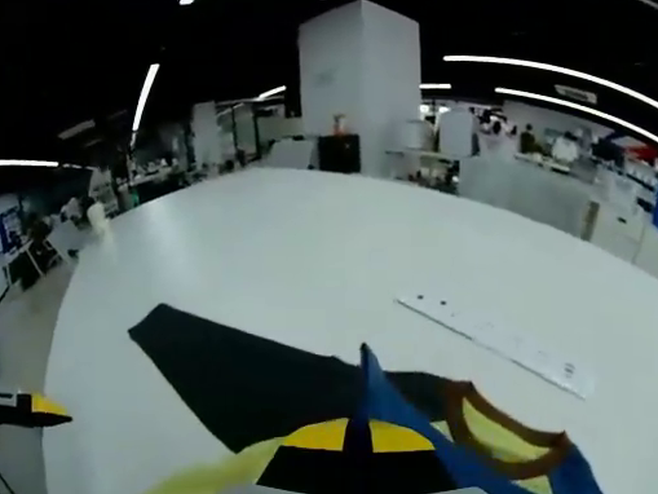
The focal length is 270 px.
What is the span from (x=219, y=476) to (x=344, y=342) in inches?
7.88

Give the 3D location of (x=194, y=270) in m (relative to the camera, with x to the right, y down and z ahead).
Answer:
(-0.266, 0.038, 0.496)

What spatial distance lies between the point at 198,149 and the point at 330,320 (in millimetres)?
5761

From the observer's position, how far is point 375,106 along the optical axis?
2527mm

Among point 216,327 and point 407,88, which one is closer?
point 216,327

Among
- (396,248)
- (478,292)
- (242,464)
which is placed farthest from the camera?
(396,248)

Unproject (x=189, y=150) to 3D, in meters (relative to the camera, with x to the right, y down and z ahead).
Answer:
(-2.818, -2.050, 4.835)

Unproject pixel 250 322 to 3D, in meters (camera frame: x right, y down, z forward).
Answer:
(-0.106, 0.097, 0.345)

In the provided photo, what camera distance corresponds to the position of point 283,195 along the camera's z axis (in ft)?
3.137

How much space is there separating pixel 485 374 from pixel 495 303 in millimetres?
141

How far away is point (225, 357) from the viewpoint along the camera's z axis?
28.8cm

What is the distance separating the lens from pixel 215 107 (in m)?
4.864

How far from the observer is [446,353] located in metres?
0.268

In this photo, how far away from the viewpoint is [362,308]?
0.354 m

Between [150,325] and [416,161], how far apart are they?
112.78 inches

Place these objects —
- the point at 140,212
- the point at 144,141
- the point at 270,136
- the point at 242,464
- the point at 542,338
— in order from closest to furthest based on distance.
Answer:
1. the point at 242,464
2. the point at 542,338
3. the point at 140,212
4. the point at 144,141
5. the point at 270,136

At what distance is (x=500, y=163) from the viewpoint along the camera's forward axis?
0.783m

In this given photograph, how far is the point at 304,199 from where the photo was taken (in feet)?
2.882

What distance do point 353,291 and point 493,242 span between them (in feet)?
1.167

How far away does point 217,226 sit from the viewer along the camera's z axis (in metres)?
0.721

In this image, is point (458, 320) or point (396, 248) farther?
point (396, 248)

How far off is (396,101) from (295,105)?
1244mm

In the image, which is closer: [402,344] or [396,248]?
[402,344]
